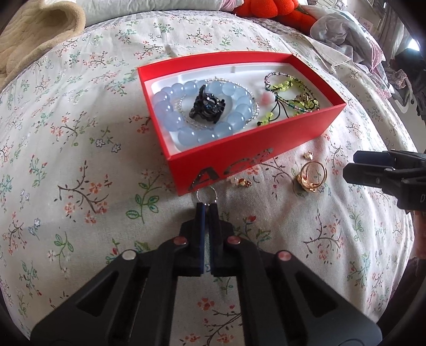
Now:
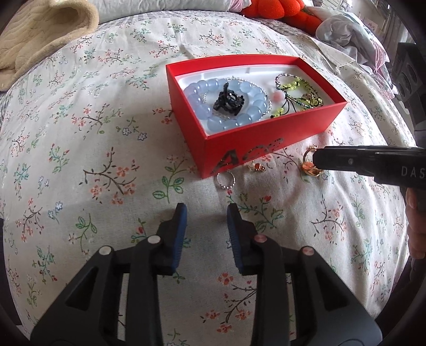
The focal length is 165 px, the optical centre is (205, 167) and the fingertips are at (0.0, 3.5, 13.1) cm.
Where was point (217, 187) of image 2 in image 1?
[195, 205]
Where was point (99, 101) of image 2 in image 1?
[77, 108]
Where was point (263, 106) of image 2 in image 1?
[247, 111]
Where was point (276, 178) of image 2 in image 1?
[263, 195]
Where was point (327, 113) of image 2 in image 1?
[323, 117]
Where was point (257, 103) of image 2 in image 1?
[241, 108]
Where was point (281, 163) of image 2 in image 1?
[269, 175]
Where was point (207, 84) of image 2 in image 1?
[183, 88]
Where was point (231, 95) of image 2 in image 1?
[209, 100]
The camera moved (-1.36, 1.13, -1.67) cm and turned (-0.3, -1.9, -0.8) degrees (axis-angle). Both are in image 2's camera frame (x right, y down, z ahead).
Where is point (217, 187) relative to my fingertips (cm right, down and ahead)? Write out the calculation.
Match in image 1: (195, 205)
Lens distortion: small
Without the rotation = (195, 205) rotated by (0.3, 1.9, 0.8) degrees = (200, 204)
Shift in x = 200 - 217 = -17 px
Pixels from centre = 200 - 205 = -5 px
Depth = (focal length * move right - pixels from centre * move ahead) / shift = (165 * (-1.36) - (-5) * (-1.67)) / (-17) = (-224.4 - 8.35) / (-17) = -232.75 / (-17) = 13.7 cm
Right of the camera = (x - centre x) * depth / focal length = (217 - 205) * 13.7 / 165 = 1.0 cm
Down from the camera = (y - centre y) * depth / focal length = (187 - 167) * 13.7 / 165 = 1.7 cm
From the fingertips = (right, down, depth) - fingertips = (1.0, 1.7, 13.7) - (0.0, 3.5, 13.1) = (1.0, -1.8, 0.6) cm
Would closing now pinch that exact spot? maybe
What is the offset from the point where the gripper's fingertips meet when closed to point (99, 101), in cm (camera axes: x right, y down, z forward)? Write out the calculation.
Match in image 1: (77, 108)
Lens distortion: too large to triangulate
Depth: about 17.1 cm
Right of the camera: about -14.1 cm
Down from the camera: about -8.9 cm
From the fingertips = (right, down, depth) - fingertips = (-14.1, -8.9, 17.1) - (0.0, 3.5, 13.1) = (-14.1, -12.4, 4.0) cm
Would closing now pinch that exact spot? no
